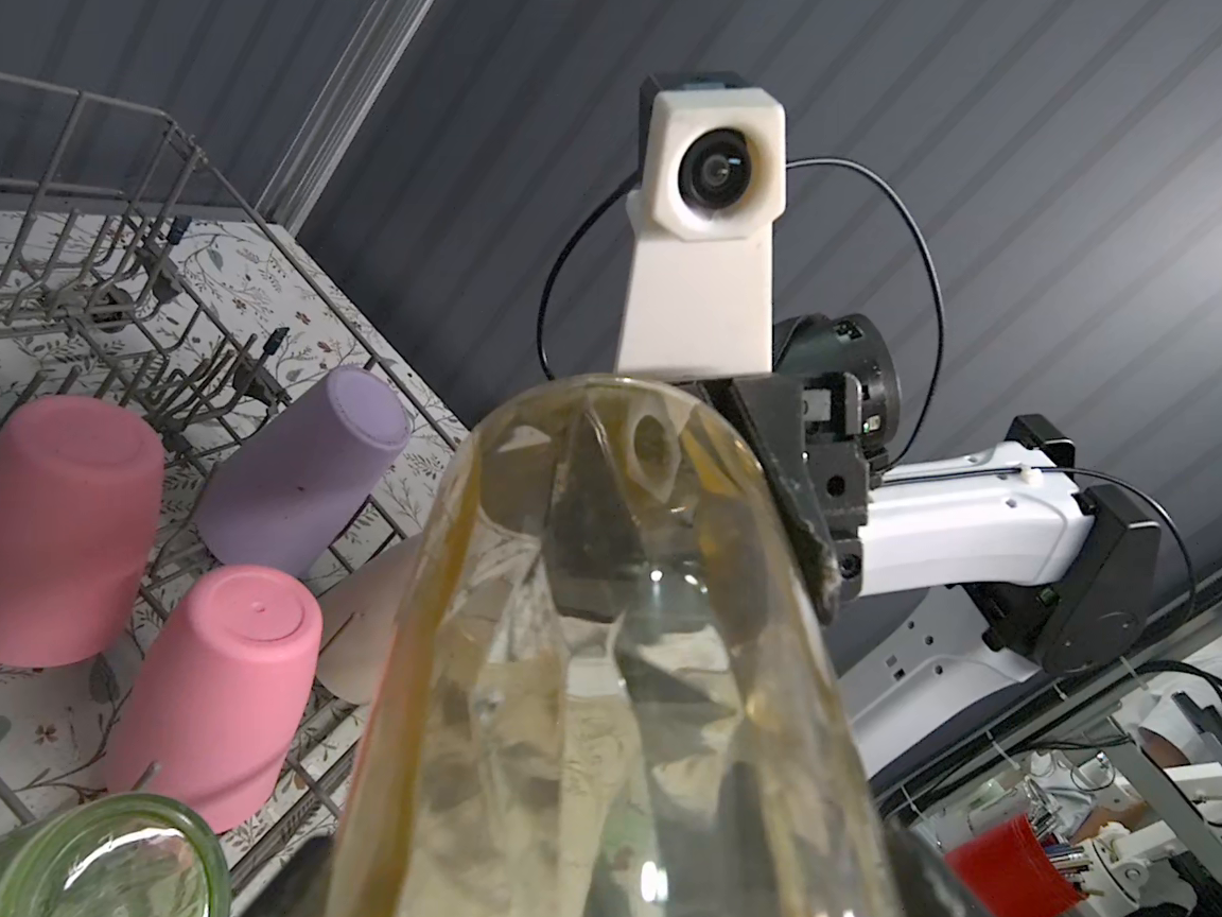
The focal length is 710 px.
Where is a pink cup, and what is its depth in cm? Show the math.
Position in the image: (222, 689)
Edges: (145, 661), (299, 722)
Size in the image = √((299 - 145)² + (722 - 661)²) = 166 px
True size ≈ 7.1 cm
Distance from the camera = focal length × true size / size in the image = 710 × 7.1 / 166 = 30.4 cm
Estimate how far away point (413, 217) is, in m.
0.860
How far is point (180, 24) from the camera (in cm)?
62.1
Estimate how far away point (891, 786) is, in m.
0.876
